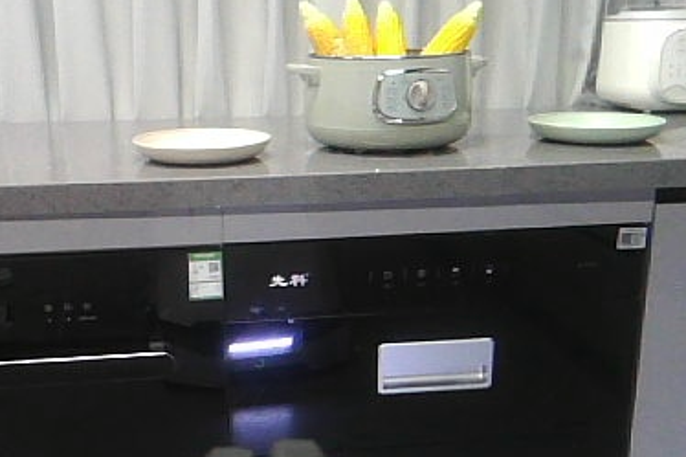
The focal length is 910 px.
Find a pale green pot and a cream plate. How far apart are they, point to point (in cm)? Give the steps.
Pale green pot: at (389, 103), depth ≈ 122.0 cm
Cream plate: at (200, 145), depth ≈ 130.2 cm
Gap in the image plane ≈ 26.3 cm
Depth gap = 130.2 − 122.0 = 8.2 cm
Distance = √(gap in the image plane² + depth gap²) = √(26.3² + 8.2²) = 27.5 cm
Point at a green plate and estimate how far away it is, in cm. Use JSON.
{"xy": [595, 125], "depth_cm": 140.8}
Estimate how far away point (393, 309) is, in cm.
122.4
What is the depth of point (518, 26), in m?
1.763
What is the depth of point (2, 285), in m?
1.144
